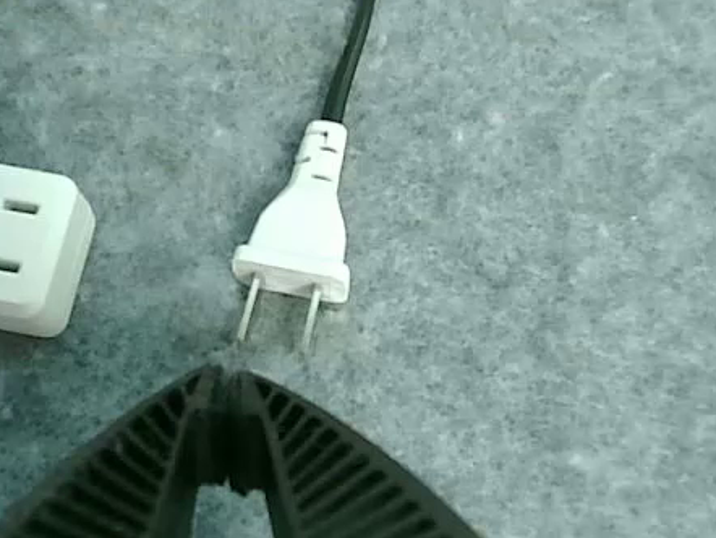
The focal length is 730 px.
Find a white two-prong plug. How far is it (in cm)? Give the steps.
Position in the image: (295, 251)
Opposite edges: (249, 237), (345, 234)
Apparent span = sqrt((345 - 249)^2 + (237 - 234)^2) = 96 px
Actual span: about 1.9 cm
Depth = focal length * actual span / apparent span = 730 * 1.9 / 96 = 14.4 cm
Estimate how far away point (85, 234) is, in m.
0.15
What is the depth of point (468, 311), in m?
0.15
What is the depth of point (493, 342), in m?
0.15
